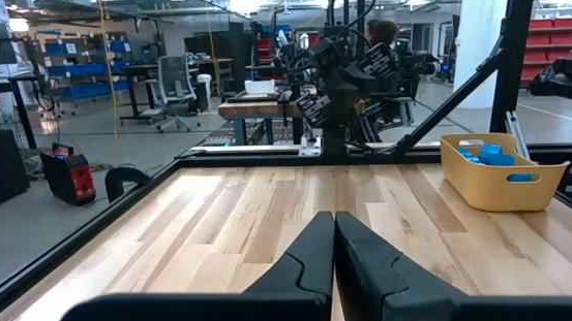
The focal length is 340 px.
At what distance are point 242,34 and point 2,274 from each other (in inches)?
140.82

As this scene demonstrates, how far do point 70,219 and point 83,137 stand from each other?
2.42 m

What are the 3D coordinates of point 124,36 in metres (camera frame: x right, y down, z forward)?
(-2.174, -1.676, 4.680)

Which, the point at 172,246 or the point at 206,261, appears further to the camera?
the point at 172,246

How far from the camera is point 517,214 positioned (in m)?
0.48

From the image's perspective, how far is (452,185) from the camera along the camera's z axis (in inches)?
23.79

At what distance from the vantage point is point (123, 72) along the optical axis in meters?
4.73

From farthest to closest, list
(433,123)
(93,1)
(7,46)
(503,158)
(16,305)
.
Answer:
(93,1), (7,46), (433,123), (503,158), (16,305)

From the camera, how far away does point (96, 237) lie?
50.0 cm

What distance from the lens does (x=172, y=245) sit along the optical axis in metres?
0.47

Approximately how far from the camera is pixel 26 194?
10.300 feet

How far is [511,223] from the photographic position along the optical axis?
1.514 feet

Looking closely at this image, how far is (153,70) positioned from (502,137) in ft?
15.97

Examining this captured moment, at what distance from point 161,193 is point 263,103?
1.24 meters

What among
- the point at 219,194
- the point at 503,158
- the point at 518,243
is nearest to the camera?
the point at 518,243

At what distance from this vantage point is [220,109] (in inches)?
71.66

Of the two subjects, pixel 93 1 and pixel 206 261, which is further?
pixel 93 1

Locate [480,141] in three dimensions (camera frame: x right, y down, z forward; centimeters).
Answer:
(38.7, -3.7, 64.3)

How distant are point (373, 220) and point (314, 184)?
0.18m

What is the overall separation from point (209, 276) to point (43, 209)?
121.05 inches

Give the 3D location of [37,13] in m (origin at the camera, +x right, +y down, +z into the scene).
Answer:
(-3.013, -1.785, 4.274)

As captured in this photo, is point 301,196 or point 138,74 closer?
point 301,196

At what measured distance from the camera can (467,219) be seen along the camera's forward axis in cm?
48.1
